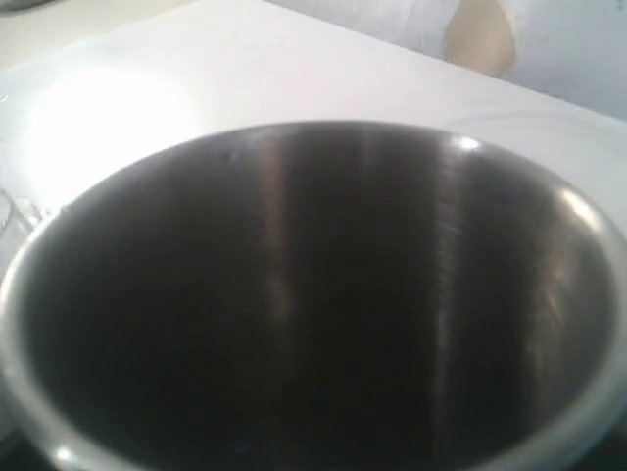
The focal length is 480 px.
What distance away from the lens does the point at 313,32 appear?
80.2cm

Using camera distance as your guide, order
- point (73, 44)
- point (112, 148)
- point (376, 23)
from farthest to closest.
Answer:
1. point (73, 44)
2. point (376, 23)
3. point (112, 148)

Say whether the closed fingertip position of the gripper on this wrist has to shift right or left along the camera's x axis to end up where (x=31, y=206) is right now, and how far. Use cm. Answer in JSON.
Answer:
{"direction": "left", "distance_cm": 29.7}

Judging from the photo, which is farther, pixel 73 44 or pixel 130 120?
pixel 73 44

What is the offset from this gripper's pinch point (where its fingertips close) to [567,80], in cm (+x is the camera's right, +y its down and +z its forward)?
(26.8, -17.4, 39.5)

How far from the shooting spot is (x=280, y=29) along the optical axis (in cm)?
83.4

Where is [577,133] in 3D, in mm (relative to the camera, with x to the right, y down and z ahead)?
(251, -76, 462)

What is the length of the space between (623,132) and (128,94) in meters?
0.62

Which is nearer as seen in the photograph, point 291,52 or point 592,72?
point 592,72

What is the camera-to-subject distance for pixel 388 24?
70.9 cm

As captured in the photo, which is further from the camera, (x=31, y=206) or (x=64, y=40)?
(x=64, y=40)

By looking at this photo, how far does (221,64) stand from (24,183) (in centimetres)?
33.7

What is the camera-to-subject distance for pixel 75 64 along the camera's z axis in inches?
34.00

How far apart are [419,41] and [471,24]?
0.315ft

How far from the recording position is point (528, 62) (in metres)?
0.54

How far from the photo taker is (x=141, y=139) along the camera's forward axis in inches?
23.38

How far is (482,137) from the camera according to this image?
48.5 centimetres

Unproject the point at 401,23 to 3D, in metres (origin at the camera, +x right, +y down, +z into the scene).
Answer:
(0.126, -0.270, 0.687)

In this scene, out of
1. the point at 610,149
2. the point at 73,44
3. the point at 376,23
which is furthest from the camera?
the point at 73,44

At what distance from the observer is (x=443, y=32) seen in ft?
2.06

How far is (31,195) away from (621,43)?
24.18 inches

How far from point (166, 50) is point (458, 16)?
50.0 cm

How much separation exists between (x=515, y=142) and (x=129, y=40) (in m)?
0.75

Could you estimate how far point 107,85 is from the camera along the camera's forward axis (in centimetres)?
75.5

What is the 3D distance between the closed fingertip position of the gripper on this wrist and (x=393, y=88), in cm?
52.3

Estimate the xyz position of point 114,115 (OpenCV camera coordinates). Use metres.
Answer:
(-0.271, -0.135, 0.664)
